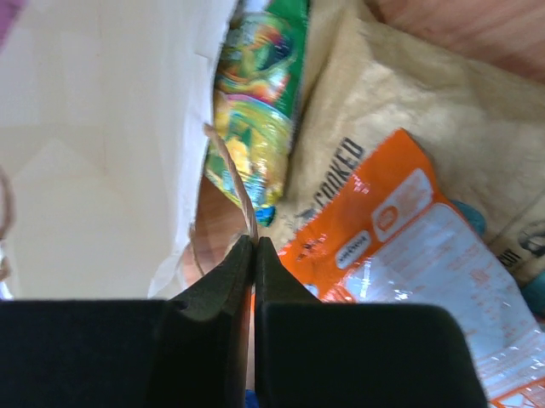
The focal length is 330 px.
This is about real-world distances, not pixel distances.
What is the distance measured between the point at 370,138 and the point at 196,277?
260 millimetres

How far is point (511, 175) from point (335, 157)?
0.227 feet

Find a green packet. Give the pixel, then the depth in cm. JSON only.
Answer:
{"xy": [256, 102], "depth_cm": 16.7}

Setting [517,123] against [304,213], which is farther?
[304,213]

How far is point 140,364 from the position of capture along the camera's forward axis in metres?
0.030

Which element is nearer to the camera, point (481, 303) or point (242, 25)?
point (481, 303)

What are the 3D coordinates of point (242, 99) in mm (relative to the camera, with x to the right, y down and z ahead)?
(-15, -55, 177)

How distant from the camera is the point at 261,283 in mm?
92

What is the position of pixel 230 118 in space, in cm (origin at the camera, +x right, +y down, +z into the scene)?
(-2.2, -4.7, 18.6)

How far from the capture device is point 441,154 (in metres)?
0.128

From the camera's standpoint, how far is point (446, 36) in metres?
0.148

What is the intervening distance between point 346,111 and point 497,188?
67mm

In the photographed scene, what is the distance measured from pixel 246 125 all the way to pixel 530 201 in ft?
0.417

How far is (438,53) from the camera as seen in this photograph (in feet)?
0.431

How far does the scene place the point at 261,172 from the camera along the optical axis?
171mm

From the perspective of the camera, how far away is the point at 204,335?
0.044m

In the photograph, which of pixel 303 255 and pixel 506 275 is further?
pixel 303 255

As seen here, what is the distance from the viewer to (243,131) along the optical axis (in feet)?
0.581
